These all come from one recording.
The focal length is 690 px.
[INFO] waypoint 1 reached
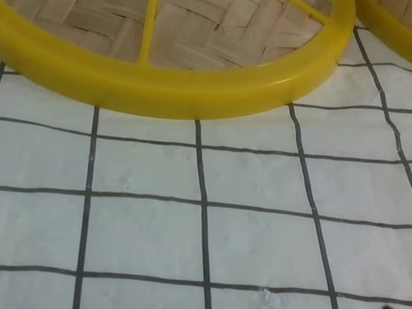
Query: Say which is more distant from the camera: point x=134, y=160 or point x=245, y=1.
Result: point x=245, y=1
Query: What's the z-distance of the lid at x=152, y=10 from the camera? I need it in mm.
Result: around 346 mm
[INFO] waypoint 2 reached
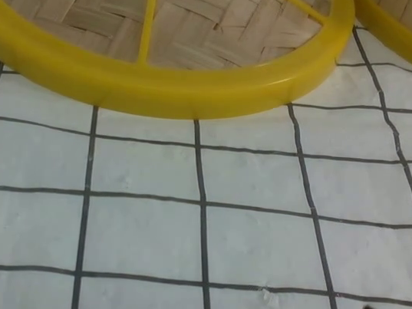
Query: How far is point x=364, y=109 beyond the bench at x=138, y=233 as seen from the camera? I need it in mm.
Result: around 91 mm
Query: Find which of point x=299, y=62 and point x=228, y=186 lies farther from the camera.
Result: point x=299, y=62
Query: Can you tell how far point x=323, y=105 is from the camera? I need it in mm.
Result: around 356 mm
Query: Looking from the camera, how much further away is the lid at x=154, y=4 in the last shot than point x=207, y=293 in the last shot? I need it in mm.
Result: around 95 mm
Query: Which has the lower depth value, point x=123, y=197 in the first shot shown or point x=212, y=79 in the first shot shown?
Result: point x=123, y=197 in the first shot shown
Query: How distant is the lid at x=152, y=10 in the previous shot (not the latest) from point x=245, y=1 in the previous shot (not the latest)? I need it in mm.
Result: around 53 mm
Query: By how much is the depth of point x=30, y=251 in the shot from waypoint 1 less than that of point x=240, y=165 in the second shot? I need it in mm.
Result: 58 mm
